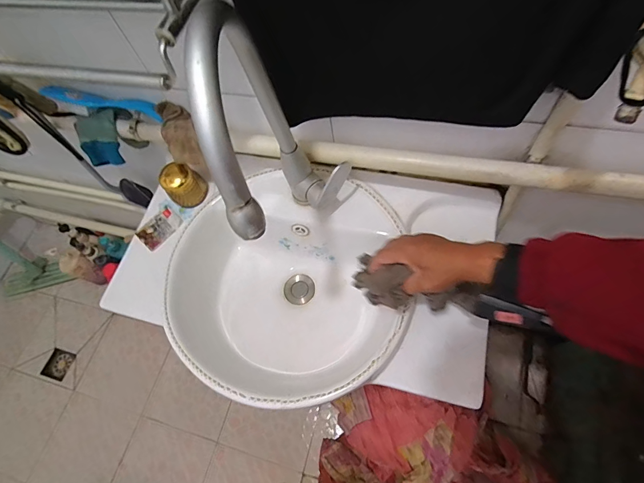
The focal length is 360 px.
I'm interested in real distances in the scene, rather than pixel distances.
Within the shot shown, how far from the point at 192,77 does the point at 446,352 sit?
48.0 cm

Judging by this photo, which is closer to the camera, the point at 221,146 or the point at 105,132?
the point at 221,146

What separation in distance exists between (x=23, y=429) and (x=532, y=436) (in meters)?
1.677

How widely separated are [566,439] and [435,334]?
56.3 cm

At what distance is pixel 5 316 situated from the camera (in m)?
1.458

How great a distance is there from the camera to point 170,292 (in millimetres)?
612

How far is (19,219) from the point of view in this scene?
1516 mm

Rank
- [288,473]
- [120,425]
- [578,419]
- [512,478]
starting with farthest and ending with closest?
1. [120,425]
2. [288,473]
3. [512,478]
4. [578,419]

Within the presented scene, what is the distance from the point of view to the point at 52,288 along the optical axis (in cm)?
149.7

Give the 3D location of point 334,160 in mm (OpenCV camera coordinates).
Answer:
(19, -128, 565)

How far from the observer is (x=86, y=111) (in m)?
0.645

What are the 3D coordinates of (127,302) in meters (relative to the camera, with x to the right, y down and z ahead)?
(-0.348, 0.110, 0.640)

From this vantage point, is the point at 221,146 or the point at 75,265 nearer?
the point at 221,146

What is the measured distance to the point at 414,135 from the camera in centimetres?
55.7

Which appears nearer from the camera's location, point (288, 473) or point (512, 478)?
point (512, 478)

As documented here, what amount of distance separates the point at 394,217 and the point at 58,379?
1.420 m

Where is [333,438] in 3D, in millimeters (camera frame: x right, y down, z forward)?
(37, 627, 1143)

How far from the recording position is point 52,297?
58.10 inches

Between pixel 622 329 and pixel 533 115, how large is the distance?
281 millimetres

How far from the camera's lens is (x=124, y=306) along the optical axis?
639 mm

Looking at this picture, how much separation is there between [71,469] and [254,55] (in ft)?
4.796

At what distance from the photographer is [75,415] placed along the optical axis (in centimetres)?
126.8

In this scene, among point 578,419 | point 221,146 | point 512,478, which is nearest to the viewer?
point 221,146
